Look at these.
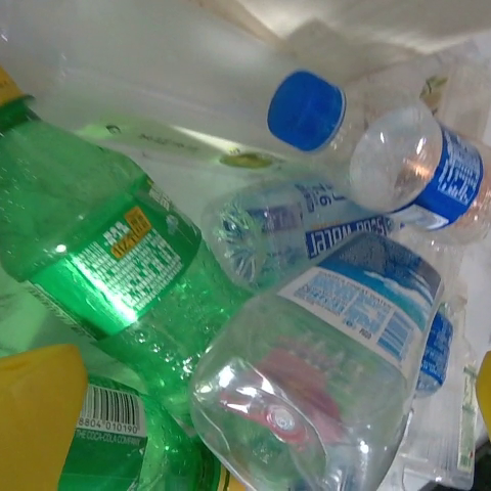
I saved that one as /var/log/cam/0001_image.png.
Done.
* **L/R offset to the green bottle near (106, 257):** Left 56 millimeters
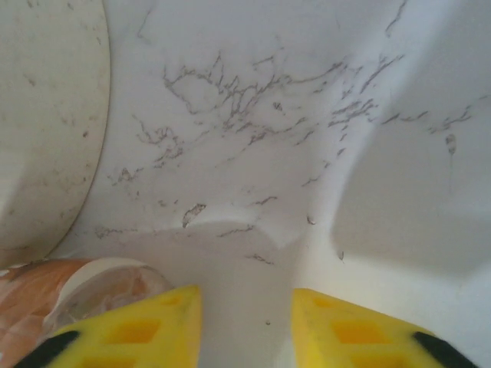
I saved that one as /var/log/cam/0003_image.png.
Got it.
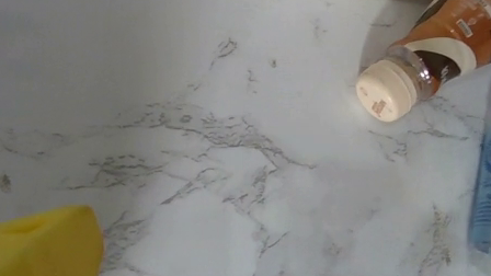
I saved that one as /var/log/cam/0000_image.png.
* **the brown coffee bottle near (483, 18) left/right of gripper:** Right
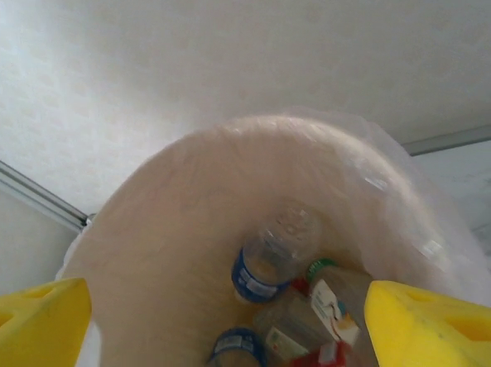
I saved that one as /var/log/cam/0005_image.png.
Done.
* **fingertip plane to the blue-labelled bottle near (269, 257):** 230 millimeters
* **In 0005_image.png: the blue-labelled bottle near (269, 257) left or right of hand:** Right
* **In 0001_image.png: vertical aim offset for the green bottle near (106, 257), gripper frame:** Up 6 millimeters
